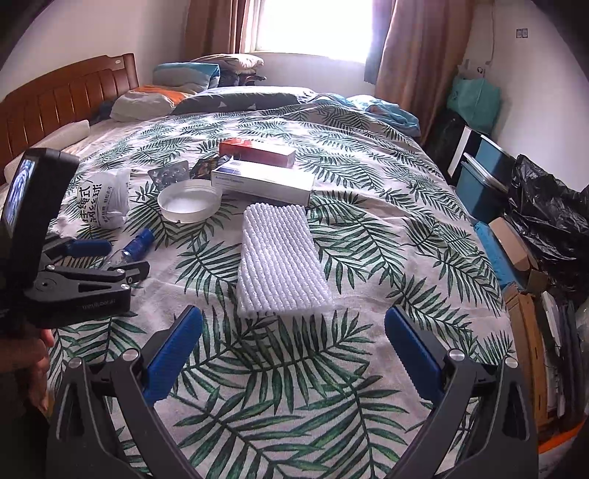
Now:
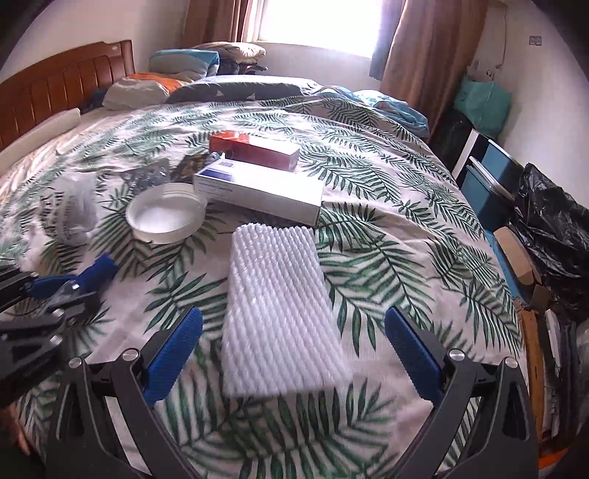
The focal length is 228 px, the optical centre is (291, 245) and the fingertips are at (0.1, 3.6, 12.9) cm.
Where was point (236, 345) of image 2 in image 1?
[247, 278]
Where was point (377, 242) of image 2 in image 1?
[358, 218]
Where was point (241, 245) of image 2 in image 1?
[251, 217]
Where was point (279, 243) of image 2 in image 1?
[278, 216]
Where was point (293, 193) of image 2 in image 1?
[289, 183]
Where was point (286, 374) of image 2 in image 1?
[284, 298]
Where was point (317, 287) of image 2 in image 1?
[307, 244]
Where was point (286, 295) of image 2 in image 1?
[284, 248]
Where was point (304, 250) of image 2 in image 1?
[297, 220]
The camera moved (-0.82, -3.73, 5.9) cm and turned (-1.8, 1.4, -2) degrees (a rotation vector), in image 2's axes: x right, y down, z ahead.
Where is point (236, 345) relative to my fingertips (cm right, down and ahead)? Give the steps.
Match in image 1: (247, 278)
Lens distortion: too large to triangulate
Depth by eye ≈ 12.1 cm
Right of the camera ≈ -3.2 cm
Down from the camera ≈ 5.8 cm
From the fingertips = (right, down, depth) - fingertips = (-3.2, 5.8, 12.1) - (0.1, 3.6, 12.9) = (-3.3, 2.2, -0.8) cm
Would the fingertips close on that exact spot? no
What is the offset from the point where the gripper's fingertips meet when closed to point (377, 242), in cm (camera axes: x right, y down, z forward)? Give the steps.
Match in image 1: (358, 218)
Lens distortion: small
With the camera's turn undone = (358, 218) rotated by (1.8, -1.4, 2) degrees = (353, 213)
Shift in y = 213 - 242 = -29 px
Pixels from centre = 213 - 245 = -32 px
Depth = (focal length · move down - pixels from centre · move ahead) / shift = (228 · (-3.73) - (-32) · 5.9) / (-29) = (-850.44 - (-188.8)) / (-29) = -661.64 / (-29) = 22.8 cm
Right of the camera ≈ 9.1 cm
Down from the camera ≈ -0.3 cm
From the fingertips = (right, down, depth) - fingertips = (9.1, -0.3, 22.8) - (0.1, 3.6, 12.9) = (9.0, -3.9, 9.9) cm
Would the fingertips close on that exact spot? no
